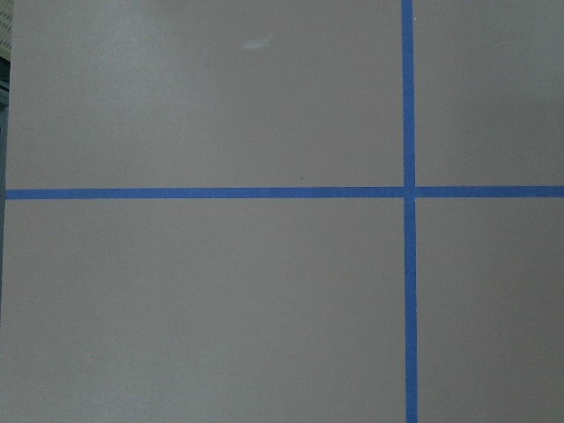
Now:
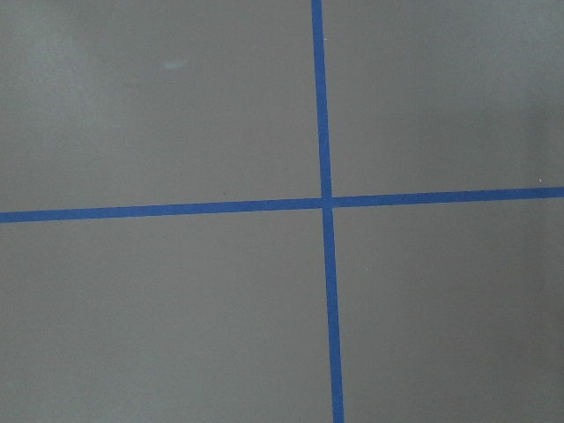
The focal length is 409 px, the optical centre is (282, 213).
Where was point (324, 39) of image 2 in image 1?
[414, 18]
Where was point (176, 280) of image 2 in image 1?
[250, 264]
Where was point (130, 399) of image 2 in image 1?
[201, 378]
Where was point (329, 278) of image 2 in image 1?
[408, 270]
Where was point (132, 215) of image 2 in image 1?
[209, 196]
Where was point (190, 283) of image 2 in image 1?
[264, 267]
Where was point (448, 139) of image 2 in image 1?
[546, 129]
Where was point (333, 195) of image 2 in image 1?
[416, 184]
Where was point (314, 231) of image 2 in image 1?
[394, 221]
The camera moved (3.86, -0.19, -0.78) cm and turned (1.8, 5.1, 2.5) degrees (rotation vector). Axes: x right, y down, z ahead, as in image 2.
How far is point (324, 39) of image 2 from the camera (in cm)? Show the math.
Same point in image 1: (414, 18)
Lens distortion: small
Without the rotation = (414, 18) rotated by (-1.8, -5.1, -2.5) degrees = (365, 33)
Shift in x = 365 - 324 = 41 px
Pixels from centre = 365 - 282 = 83 px
Depth = (focal length · move right - pixels from centre · move ahead) / shift = (409 · 3.86 - 83 · (-0.78)) / 41 = (1578.74 - (-64.74)) / 41 = 1643.48 / 41 = 40.1 cm
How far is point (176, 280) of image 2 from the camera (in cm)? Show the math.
Same point in image 1: (250, 264)
Lens distortion: small
Without the rotation = (250, 264) rotated by (-1.8, -5.1, -2.5) degrees = (215, 280)
Shift in x = 215 - 176 = 39 px
Pixels from centre = 215 - 282 = -67 px
Depth = (focal length · move right - pixels from centre · move ahead) / shift = (409 · 3.86 - (-67) · (-0.78)) / 39 = (1578.74 - 52.26) / 39 = 1526.48 / 39 = 39.1 cm
